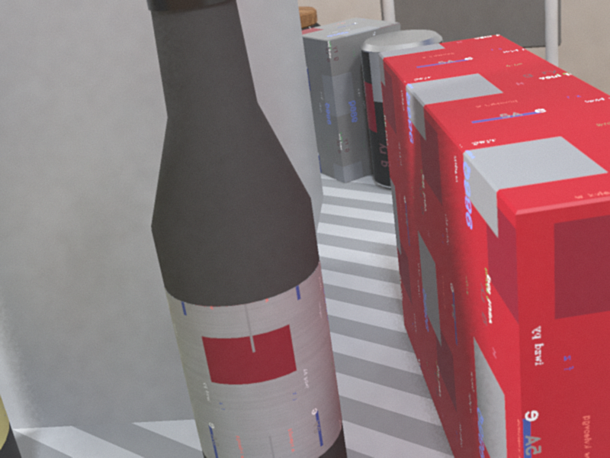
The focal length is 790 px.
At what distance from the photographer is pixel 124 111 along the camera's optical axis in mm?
346

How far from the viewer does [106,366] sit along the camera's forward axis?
1.320 feet

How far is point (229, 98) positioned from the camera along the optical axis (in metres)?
0.263

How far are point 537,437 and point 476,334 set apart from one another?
0.156 ft

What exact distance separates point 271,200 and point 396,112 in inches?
4.91

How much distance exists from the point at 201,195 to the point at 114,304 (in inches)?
5.62

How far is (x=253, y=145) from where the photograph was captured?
10.57 inches

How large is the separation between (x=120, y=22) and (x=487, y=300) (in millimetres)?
191

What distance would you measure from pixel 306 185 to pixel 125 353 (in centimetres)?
21.9

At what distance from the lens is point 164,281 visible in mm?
292

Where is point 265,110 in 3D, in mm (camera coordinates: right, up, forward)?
(-21, 64, 430)

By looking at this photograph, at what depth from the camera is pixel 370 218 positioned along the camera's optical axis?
62.0cm

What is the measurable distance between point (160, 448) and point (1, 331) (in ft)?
0.326

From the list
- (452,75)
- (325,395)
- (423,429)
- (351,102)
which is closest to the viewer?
(325,395)

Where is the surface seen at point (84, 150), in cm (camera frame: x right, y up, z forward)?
(-9.9, 3.5, 35.5)

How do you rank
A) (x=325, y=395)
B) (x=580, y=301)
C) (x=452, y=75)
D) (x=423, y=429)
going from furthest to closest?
(x=423, y=429) → (x=452, y=75) → (x=325, y=395) → (x=580, y=301)

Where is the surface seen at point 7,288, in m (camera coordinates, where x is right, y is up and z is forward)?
(-0.146, -0.029, 0.389)

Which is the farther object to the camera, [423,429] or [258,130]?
[423,429]

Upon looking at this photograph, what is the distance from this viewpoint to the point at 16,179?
14.32 inches

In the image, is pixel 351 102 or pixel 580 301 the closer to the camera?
pixel 580 301

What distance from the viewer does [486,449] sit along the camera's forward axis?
11.12 inches

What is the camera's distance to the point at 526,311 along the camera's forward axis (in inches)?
8.39

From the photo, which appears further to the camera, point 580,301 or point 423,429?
point 423,429
